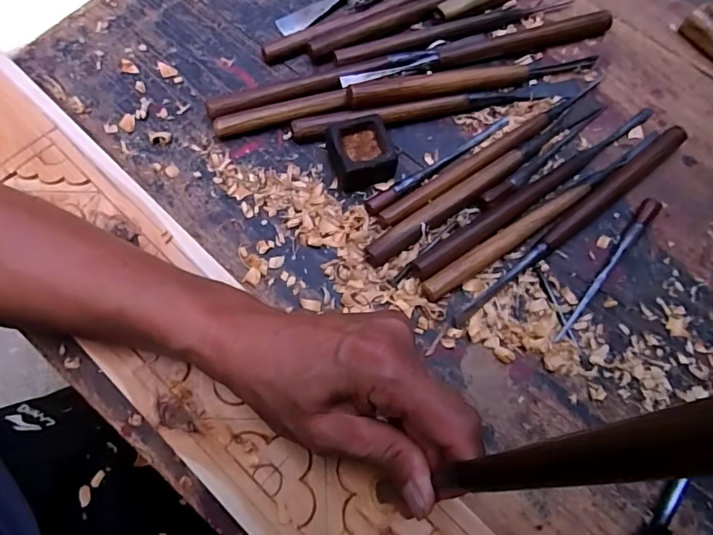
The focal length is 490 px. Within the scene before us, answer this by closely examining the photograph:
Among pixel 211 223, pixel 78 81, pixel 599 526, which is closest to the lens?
pixel 599 526

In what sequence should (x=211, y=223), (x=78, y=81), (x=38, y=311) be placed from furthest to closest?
(x=78, y=81) > (x=211, y=223) > (x=38, y=311)

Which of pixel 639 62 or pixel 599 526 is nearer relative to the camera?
pixel 599 526

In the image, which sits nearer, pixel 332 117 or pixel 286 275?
pixel 286 275

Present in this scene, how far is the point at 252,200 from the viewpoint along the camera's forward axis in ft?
1.27

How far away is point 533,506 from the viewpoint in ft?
1.04

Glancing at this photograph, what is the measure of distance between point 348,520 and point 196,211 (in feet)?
0.80

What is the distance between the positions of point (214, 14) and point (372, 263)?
0.29m

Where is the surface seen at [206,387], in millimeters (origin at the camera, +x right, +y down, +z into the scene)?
(-93, 75, 308)

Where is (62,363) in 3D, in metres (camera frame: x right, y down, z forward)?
(-0.202, 0.066, 0.339)

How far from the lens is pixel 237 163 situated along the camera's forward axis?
0.40 meters

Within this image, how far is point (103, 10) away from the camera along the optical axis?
0.45 metres

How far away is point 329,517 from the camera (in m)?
0.29

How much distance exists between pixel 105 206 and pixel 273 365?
0.19m

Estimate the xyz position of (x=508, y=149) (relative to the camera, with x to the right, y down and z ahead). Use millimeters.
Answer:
(125, -97, 404)

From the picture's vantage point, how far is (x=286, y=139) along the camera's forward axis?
0.41m

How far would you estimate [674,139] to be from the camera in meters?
0.41

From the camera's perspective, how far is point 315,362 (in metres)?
0.24

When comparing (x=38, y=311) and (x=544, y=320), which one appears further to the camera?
(x=544, y=320)

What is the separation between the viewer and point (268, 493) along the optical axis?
290 mm

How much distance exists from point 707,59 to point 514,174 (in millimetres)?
235

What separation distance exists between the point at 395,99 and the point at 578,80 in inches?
6.67

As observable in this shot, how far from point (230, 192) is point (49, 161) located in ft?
0.42
